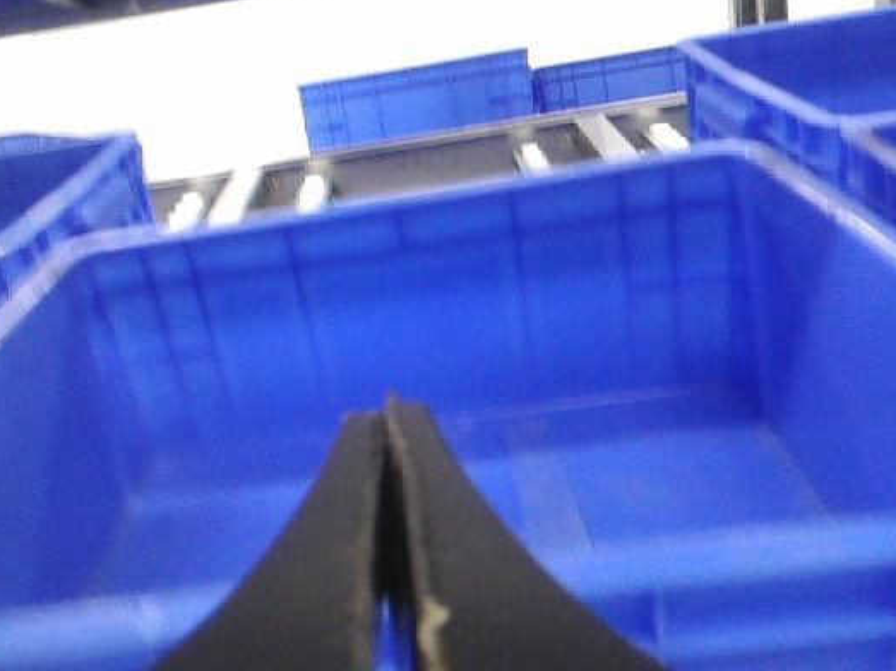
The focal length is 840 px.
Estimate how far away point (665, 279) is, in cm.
51.4
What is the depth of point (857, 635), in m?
0.220
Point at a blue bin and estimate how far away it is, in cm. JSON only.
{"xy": [646, 72], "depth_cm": 169.0}
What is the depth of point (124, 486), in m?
0.530
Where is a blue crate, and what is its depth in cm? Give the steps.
Position in the image: (475, 89)
Endpoints: (306, 119), (529, 81)
Size in pixels = sqrt((529 - 306)^2 + (119 - 81)^2) = 226 px
True size ≈ 39.6 cm
Distance = focal length * true size / size in pixels = 840 * 39.6 / 226 = 147.2 cm
